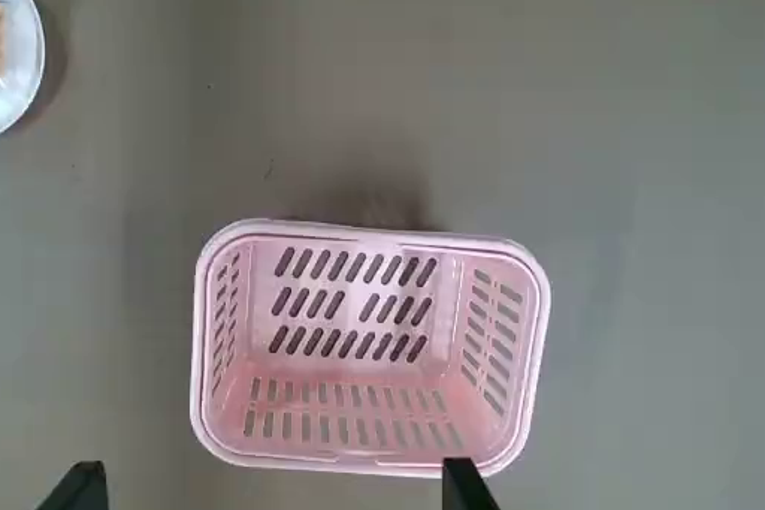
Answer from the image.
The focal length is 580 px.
Can the hand, opened 7.8 in, get around the small pink basket?
Answer: No.
Can you tell how far the small pink basket is from the camera?
Answer: 24.2 in.
